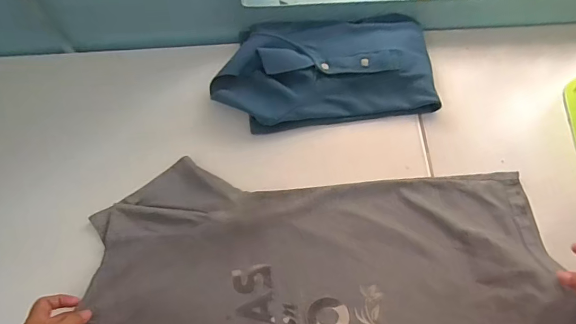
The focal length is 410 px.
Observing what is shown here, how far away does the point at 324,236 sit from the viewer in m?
0.540

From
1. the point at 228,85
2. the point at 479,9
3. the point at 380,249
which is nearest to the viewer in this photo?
the point at 380,249

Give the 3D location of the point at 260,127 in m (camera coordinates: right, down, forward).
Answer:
(-0.038, -0.050, 0.613)

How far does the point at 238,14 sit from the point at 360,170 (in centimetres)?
29.6

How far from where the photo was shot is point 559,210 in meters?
0.550

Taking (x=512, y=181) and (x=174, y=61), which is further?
(x=174, y=61)

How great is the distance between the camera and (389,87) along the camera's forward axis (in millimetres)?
612

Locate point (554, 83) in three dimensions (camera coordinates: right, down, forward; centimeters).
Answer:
(39.9, -11.6, 61.2)

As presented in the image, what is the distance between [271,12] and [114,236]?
1.283ft

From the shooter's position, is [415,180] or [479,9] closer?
[415,180]

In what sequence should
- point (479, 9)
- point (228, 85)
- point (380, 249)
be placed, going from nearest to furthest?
point (380, 249) → point (228, 85) → point (479, 9)

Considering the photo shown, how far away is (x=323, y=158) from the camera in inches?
23.65

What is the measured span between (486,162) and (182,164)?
1.432 ft

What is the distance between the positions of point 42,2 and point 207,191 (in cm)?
34.3

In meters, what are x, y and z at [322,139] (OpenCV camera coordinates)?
(0.052, -0.031, 0.612)

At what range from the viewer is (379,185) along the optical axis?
55.9 centimetres

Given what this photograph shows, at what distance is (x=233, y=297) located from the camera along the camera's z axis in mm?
510

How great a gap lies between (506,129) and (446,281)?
0.249m

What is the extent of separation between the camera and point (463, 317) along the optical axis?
494 mm

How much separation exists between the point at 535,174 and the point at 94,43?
2.273 feet

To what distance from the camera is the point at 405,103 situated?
0.608 metres

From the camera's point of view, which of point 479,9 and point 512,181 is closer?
point 512,181

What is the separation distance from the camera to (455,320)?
19.40 inches
